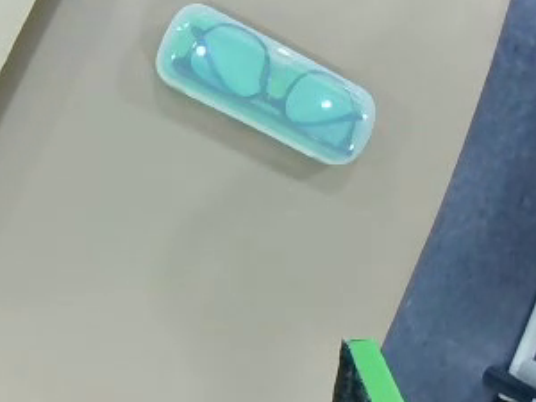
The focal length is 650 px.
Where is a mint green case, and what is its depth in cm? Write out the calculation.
Location: (213, 58)
Edges: (165, 34), (368, 135)
Size in the image = sqrt((368 - 165)^2 + (135 - 34)^2) = 227 px
Physical size: about 15.9 cm
Depth = focal length * physical size / size in the image = 650 * 15.9 / 227 = 45.5 cm
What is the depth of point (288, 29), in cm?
46.7
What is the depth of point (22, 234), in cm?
44.1
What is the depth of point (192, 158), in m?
0.459
